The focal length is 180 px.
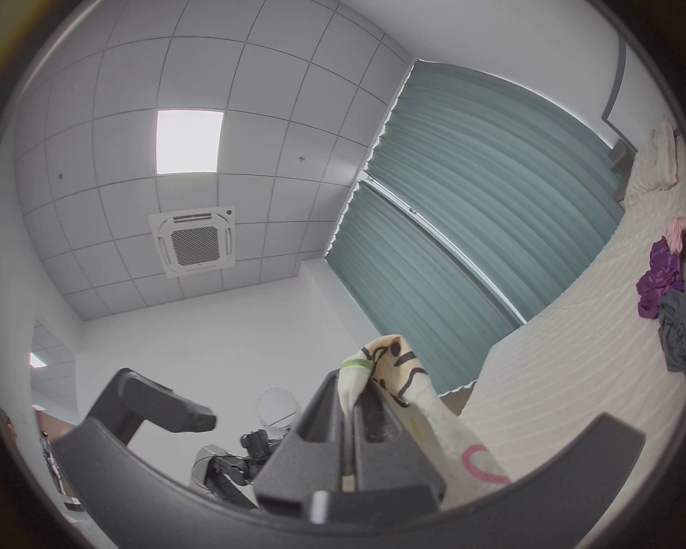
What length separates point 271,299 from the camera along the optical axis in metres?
2.781

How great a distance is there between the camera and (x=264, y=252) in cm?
253.5

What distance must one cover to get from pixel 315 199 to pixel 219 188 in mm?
1199

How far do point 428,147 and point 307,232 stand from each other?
1949 mm

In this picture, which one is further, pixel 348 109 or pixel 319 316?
pixel 319 316

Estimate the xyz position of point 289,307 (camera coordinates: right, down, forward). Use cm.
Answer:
(-81.8, 50.3, 277.3)

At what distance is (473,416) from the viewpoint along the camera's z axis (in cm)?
64.0

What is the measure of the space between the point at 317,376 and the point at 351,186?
263.0cm

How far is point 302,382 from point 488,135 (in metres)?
3.319

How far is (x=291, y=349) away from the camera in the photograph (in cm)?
233.3

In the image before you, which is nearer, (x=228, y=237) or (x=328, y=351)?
(x=228, y=237)

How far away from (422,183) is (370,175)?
783 mm

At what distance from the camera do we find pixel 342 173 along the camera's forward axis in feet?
7.388

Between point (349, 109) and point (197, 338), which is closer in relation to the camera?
point (349, 109)

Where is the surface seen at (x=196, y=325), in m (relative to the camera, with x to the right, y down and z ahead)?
(-2.003, 0.699, 2.071)

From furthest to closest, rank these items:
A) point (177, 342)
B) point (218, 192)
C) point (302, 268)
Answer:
point (302, 268), point (177, 342), point (218, 192)

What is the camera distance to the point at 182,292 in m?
2.112

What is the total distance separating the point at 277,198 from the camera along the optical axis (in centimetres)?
203.0

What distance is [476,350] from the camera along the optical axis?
1.600m

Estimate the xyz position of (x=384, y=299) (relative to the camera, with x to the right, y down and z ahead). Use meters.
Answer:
(0.576, 0.334, 2.458)

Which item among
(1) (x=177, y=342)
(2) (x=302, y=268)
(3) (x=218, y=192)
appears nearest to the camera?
(3) (x=218, y=192)

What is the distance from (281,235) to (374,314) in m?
1.750

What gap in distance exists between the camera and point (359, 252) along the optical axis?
2687mm
